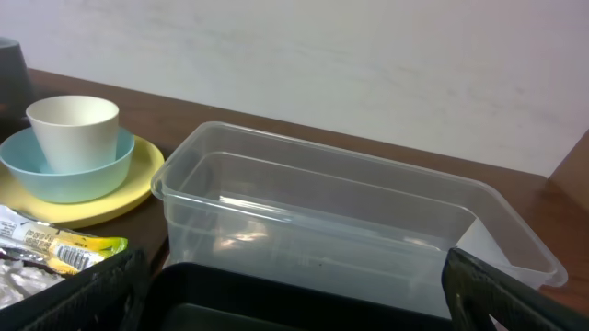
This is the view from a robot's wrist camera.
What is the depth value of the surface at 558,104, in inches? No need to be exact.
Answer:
~21 inches
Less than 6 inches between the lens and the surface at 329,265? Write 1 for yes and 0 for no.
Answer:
0
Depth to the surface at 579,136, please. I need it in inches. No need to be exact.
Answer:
~22 inches
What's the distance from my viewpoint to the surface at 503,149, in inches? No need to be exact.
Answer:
~23 inches
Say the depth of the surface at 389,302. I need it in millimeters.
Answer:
~246 millimeters
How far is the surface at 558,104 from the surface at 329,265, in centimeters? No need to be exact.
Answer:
~59 centimeters
